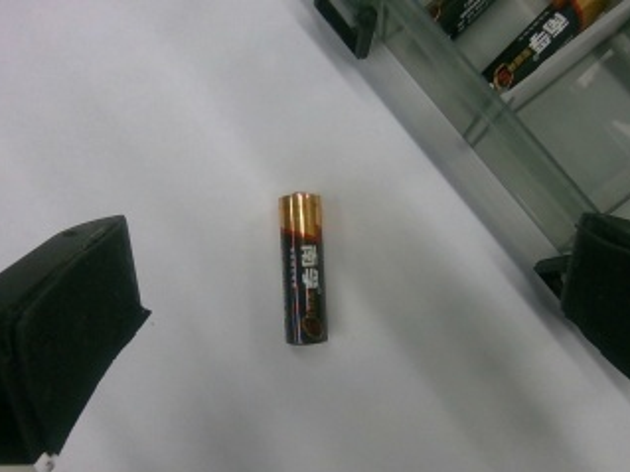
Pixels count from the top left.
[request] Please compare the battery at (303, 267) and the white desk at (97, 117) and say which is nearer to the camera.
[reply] The battery, by the look of it.
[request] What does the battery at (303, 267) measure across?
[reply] I'd put it at 1.3 cm.
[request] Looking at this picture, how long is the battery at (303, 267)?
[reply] 5.0 cm or so.
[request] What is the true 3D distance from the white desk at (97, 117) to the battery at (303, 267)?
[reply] It's about 10.1 cm.
